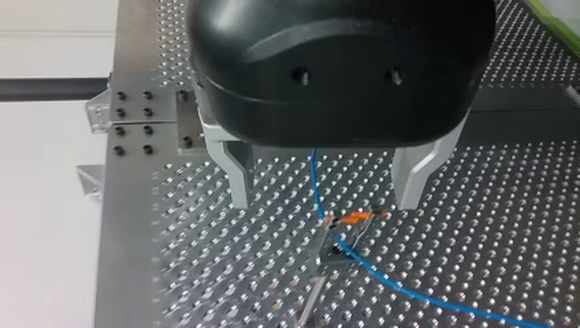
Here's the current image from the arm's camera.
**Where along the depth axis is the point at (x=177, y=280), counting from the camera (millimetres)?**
373 mm

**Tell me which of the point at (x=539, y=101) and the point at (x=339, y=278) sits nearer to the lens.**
the point at (x=339, y=278)

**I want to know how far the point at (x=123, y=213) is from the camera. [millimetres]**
407 mm

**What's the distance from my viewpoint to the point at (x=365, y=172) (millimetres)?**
493 mm

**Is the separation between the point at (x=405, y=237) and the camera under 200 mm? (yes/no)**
no

